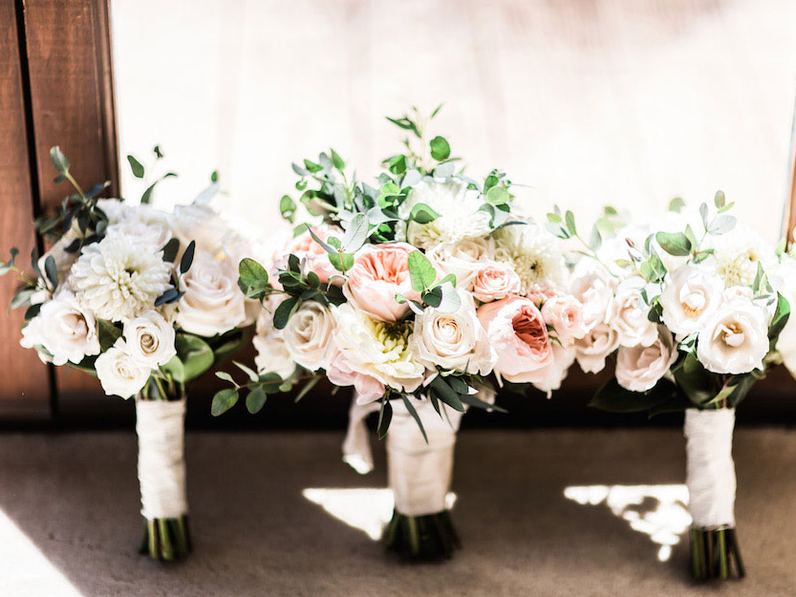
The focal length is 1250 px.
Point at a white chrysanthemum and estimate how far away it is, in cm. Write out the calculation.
Location: (119, 277)
Edges: (72, 284), (170, 268)
Span in the image = sqrt((170 - 72)^2 + (284 - 268)^2) = 99 px
Real span ≈ 8.6 cm
Distance from the camera = focal length * real span / span in the image = 1250 * 8.6 / 99 = 108.6 cm
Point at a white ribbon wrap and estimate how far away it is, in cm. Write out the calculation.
Location: (710, 466)
Edges: (707, 410), (714, 527)
Span in the image = sqrt((714 - 707)^2 + (527 - 410)^2) = 117 px
Real span ≈ 10.9 cm
Distance from the camera = focal length * real span / span in the image = 1250 * 10.9 / 117 = 116.5 cm
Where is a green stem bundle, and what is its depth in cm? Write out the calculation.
Location: (421, 536)
Edges: (384, 533), (458, 539)
Span in the image = sqrt((458 - 384)^2 + (539 - 533)^2) = 74 px
Real span ≈ 7.0 cm
Distance from the camera = focal length * real span / span in the image = 1250 * 7.0 / 74 = 118.2 cm
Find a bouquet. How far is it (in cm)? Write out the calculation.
Location: (410, 313)
Edges: (402, 117), (414, 556)
Span in the image = sqrt((414 - 402)^2 + (556 - 117)^2) = 439 px
Real span ≈ 37.3 cm
Distance from the camera = focal length * real span / span in the image = 1250 * 37.3 / 439 = 106.2 cm
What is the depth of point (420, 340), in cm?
101.1
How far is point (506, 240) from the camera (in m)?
1.085
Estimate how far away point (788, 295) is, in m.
1.083
